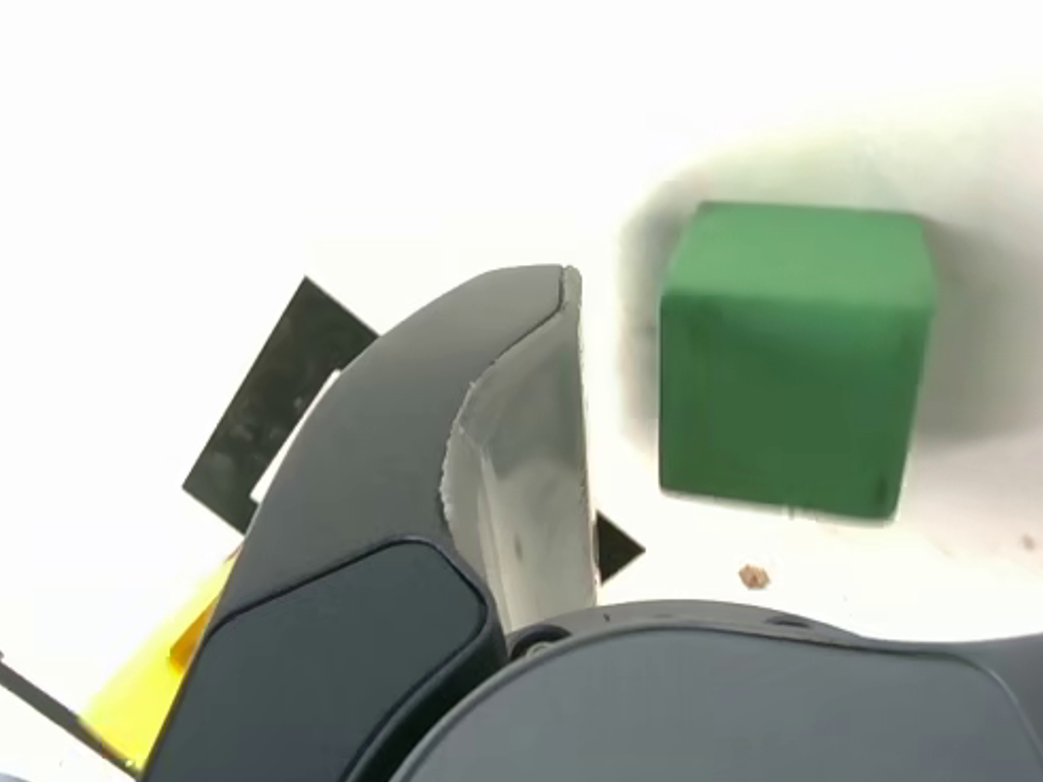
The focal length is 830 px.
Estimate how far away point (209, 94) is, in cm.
18.2
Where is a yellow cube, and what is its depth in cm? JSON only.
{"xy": [164, 659], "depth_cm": 14.8}
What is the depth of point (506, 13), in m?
0.154
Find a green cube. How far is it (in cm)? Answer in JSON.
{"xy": [795, 358], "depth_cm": 12.6}
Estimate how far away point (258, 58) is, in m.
0.174
